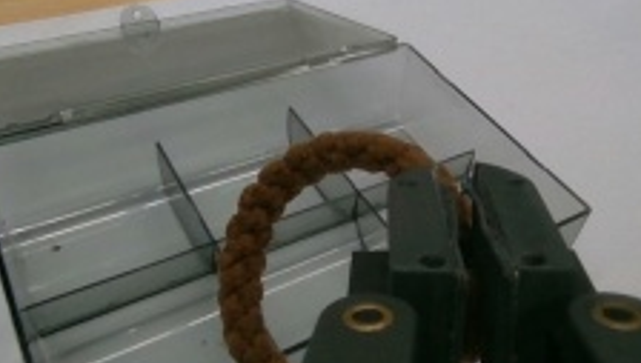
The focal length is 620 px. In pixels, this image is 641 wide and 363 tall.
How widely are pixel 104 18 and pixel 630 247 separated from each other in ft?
1.004

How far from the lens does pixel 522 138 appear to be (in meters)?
0.316

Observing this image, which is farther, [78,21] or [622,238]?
[78,21]

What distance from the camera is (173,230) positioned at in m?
0.253

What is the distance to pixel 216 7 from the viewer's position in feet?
1.275

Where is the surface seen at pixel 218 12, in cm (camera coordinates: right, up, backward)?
(-5.8, 9.9, -37.5)

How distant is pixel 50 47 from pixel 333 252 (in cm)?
19.4

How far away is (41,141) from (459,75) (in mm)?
222

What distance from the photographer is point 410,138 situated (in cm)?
30.6

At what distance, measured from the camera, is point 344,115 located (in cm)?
30.3

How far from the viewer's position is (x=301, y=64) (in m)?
0.276

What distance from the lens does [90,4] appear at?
417 mm

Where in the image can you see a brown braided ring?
[250, 255]

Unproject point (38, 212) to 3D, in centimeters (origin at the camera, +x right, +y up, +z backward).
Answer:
(-10.7, -1.2, -25.1)

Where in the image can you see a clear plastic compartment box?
(75, 227)

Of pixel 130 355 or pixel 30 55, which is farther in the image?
pixel 30 55

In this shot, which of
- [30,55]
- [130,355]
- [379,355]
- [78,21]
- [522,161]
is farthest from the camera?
[78,21]

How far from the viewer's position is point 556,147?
31.3 cm

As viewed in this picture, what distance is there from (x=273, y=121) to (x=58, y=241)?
0.324 ft
